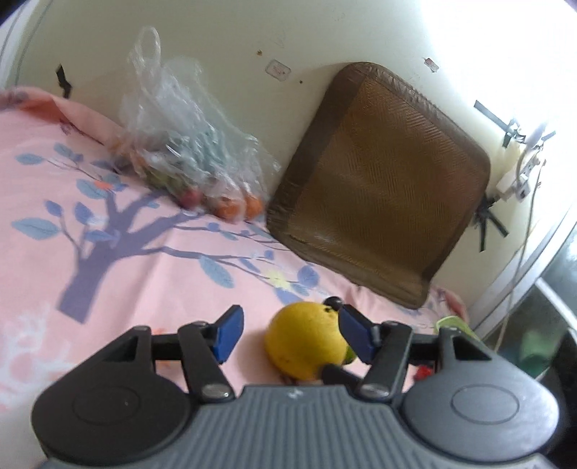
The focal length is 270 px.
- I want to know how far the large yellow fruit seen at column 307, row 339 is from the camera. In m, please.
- I'd estimate 0.172 m.
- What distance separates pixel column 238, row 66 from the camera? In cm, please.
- About 31.6 cm.
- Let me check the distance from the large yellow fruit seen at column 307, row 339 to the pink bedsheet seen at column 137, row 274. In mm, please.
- Close to 135 mm.
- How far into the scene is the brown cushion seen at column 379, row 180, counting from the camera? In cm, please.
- 41.4 cm.
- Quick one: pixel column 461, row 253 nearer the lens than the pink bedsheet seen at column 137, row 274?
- no
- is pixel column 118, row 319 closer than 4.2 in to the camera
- no
